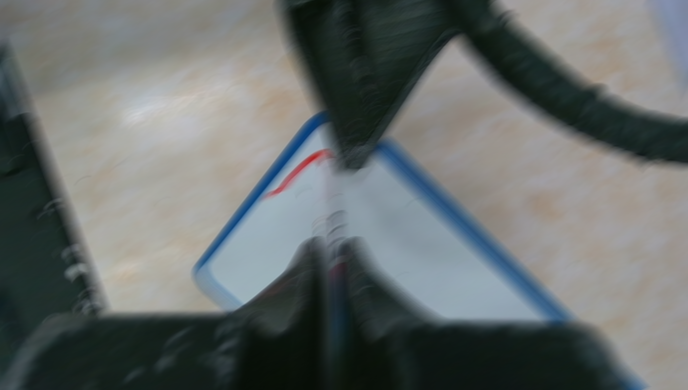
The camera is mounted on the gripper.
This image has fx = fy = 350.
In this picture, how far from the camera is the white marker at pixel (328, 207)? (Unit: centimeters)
15.5 centimetres.
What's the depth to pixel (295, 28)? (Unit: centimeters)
13.5 centimetres.
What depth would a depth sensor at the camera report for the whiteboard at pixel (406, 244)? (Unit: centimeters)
20.6 centimetres.
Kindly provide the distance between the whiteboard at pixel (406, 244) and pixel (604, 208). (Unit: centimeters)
33.7 centimetres.
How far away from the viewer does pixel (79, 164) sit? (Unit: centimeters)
31.5 centimetres.
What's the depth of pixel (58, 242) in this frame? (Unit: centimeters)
30.6 centimetres.
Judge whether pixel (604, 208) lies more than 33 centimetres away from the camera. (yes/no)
Yes.
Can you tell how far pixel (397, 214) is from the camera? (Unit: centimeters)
19.5 centimetres.
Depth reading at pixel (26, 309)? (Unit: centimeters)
29.6 centimetres.
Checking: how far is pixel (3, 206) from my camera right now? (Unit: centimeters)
29.9 centimetres.
